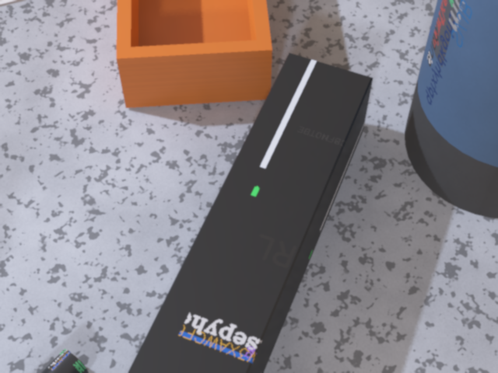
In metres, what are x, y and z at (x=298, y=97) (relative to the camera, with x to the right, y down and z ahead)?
(0.022, -0.040, 0.384)

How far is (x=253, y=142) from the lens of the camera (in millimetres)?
370

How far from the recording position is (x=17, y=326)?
0.369 m

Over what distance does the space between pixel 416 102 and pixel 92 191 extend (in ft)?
0.524

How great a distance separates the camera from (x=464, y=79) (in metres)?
0.341

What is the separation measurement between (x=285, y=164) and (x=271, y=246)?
41 mm

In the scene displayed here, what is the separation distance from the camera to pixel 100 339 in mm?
366

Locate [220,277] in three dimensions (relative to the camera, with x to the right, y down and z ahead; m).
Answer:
(-0.011, 0.036, 0.334)

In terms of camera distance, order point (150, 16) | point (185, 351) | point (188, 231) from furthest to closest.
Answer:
point (150, 16) > point (188, 231) > point (185, 351)

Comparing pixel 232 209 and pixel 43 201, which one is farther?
pixel 43 201

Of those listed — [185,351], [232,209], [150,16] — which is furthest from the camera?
[150,16]

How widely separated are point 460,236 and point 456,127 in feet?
0.192

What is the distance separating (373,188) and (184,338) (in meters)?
0.135

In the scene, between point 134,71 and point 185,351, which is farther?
point 134,71

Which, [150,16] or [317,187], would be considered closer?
[317,187]

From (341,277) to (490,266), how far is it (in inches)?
2.69

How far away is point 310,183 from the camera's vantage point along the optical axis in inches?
14.10

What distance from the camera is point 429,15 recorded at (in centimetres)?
47.2

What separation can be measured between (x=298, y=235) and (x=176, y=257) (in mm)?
70

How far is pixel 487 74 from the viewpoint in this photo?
329mm

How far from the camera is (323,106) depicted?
38.1cm

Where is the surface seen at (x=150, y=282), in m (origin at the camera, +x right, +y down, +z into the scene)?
(-0.044, 0.043, 0.381)

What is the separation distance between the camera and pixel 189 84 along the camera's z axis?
422mm
